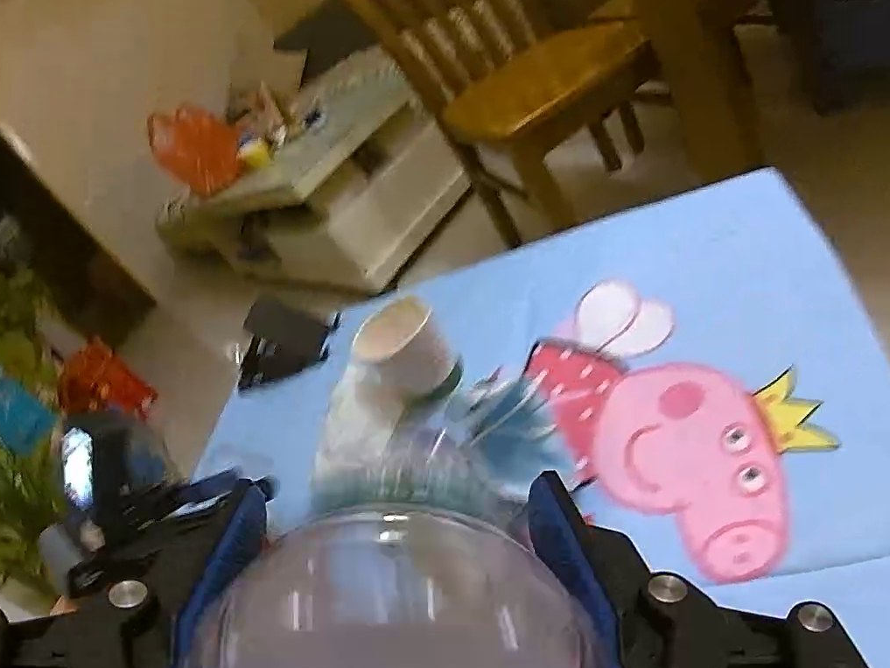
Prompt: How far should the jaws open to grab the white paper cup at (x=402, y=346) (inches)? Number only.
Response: 2.2

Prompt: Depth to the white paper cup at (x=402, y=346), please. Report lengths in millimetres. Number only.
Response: 376

